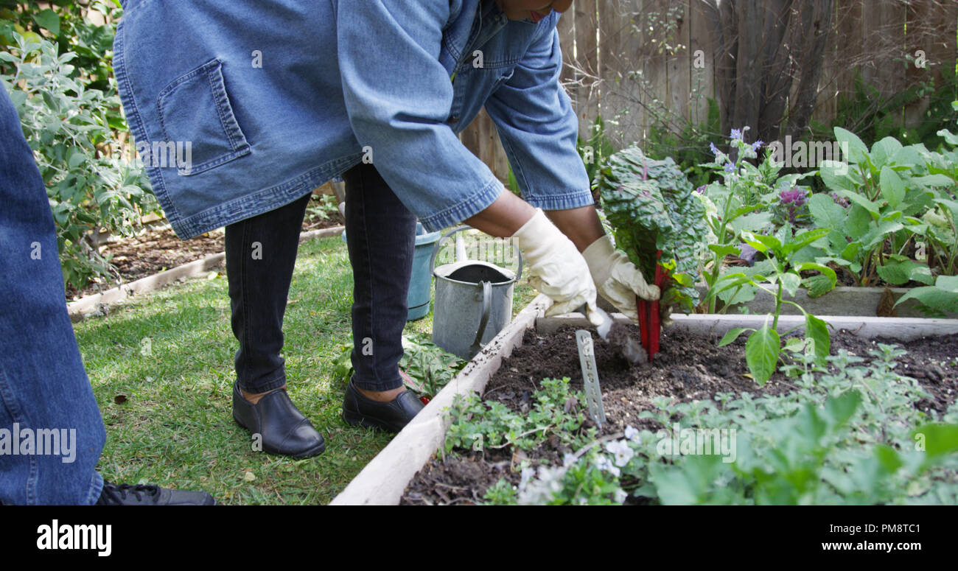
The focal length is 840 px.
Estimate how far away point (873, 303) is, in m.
2.135
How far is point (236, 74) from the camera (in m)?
1.464
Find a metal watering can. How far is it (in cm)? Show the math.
Position in the image: (470, 300)
Opposite edges: (460, 357), (469, 228)
Size in pixels = √((469 - 460)² + (357 - 228)²) = 129 px
Physical size ≈ 33.6 cm
Depth = focal length × physical size / size in pixels = 840 × 33.6 / 129 = 218.8 cm
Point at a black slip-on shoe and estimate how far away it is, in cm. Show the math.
Position in the image: (152, 496)
Opposite edges: (99, 494), (216, 500)
Size in pixels = √((216 - 99)² + (500 - 494)²) = 117 px
Physical size ≈ 20.8 cm
Depth = focal length × physical size / size in pixels = 840 × 20.8 / 117 = 149.3 cm
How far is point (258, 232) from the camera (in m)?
1.586
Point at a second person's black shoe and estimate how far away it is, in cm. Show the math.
Position in the image: (278, 424)
Opposite edges: (233, 396), (322, 452)
Size in pixels = √((322 - 233)² + (452 - 396)²) = 105 px
Physical size ≈ 22.2 cm
Depth = focal length × physical size / size in pixels = 840 × 22.2 / 105 = 177.6 cm
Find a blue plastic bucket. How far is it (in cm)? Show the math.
Position in the image: (420, 273)
Opposite edges: (418, 318), (421, 223)
Size in pixels = √((421 - 418)² + (318 - 223)²) = 95 px
Physical size ≈ 29.0 cm
Depth = focal length × physical size / size in pixels = 840 × 29.0 / 95 = 256.4 cm
